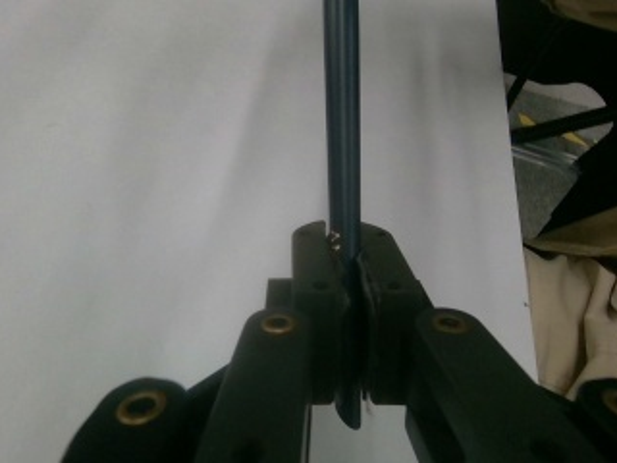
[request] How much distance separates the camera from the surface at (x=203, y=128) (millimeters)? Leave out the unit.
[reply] 219
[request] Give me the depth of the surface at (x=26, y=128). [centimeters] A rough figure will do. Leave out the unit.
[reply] 19
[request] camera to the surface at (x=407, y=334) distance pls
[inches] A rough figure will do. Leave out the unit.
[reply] 3
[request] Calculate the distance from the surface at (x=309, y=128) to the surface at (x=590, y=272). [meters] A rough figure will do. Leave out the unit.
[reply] 0.28
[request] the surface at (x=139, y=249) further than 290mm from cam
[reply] No.
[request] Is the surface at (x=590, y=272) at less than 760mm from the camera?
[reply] Yes.
